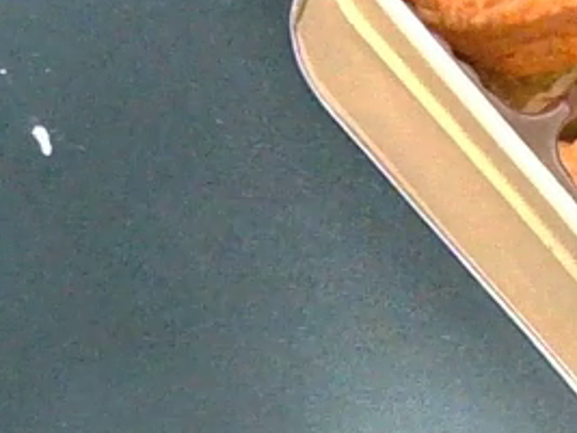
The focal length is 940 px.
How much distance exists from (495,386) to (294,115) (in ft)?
0.209

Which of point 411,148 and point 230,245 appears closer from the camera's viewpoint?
point 411,148

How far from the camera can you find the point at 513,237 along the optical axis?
14.1cm

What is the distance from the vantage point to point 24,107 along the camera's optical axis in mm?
174

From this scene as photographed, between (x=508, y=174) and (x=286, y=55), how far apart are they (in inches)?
2.59

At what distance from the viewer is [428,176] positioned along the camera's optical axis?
155 millimetres

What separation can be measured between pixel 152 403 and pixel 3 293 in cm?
3.3

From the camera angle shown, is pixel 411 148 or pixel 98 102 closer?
pixel 411 148

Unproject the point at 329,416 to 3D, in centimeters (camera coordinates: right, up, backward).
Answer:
(0.8, -3.7, -17.3)

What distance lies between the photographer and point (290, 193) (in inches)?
6.93

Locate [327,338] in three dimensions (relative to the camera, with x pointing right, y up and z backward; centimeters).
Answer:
(0.7, -2.3, -17.4)

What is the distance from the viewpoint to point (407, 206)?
6.99 inches

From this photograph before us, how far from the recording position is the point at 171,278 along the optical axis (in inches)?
6.80

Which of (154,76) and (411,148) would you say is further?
(154,76)

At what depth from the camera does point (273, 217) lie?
175 mm

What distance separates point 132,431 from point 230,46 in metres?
0.073

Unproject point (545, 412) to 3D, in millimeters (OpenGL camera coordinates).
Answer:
(49, -37, -176)

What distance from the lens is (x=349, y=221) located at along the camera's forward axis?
0.579 ft

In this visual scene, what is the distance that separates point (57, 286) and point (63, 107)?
3.3 cm

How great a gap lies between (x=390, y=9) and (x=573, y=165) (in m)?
0.049

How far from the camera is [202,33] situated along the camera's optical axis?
178mm
